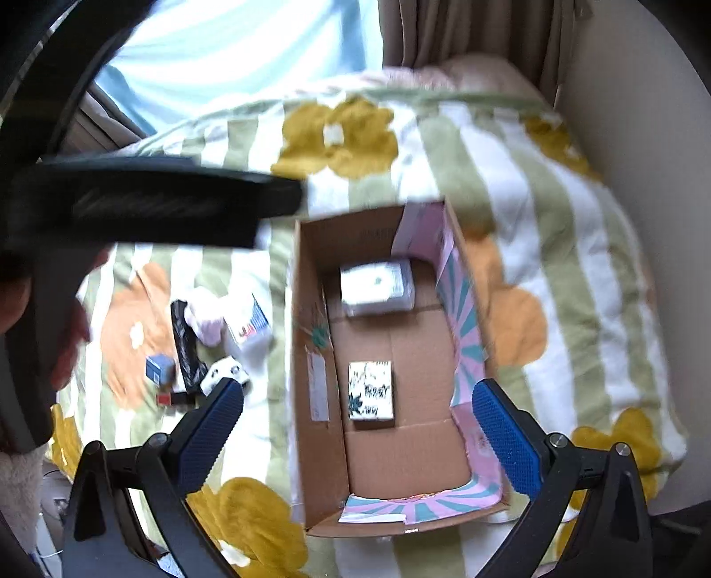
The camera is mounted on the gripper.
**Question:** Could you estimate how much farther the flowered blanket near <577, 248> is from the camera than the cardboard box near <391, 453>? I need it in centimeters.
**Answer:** roughly 4.1 centimeters

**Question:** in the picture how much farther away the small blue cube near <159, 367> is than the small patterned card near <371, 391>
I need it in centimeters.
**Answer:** roughly 4.3 centimeters

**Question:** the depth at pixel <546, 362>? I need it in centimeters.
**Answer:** roughly 28.1 centimeters

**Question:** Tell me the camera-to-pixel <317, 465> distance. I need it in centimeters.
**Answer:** roughly 20.8 centimeters

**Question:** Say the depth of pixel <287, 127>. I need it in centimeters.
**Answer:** roughly 46.7 centimeters

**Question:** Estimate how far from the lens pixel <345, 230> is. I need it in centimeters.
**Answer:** roughly 31.2 centimeters

